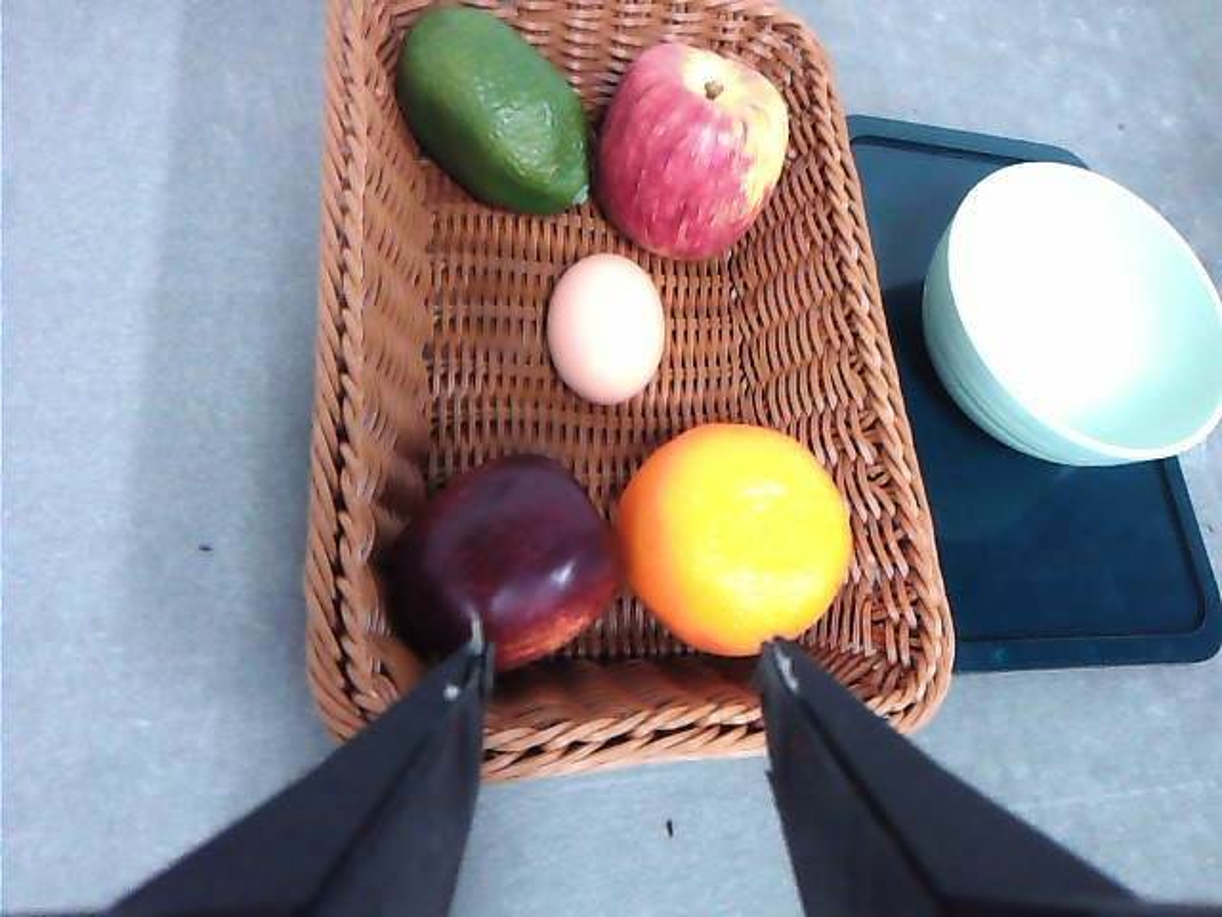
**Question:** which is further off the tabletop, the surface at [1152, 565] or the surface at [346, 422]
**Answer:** The surface at [346, 422].

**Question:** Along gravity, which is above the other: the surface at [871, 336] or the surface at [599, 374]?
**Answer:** The surface at [871, 336].

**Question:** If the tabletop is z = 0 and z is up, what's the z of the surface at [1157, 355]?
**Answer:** 38 mm.

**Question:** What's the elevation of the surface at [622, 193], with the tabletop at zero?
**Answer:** 47 mm.

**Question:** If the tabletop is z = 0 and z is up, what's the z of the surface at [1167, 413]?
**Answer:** 49 mm.

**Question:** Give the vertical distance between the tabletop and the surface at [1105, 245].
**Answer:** 41 mm.

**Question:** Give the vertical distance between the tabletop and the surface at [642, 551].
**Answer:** 55 mm.

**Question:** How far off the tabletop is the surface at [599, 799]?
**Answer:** 0 mm.

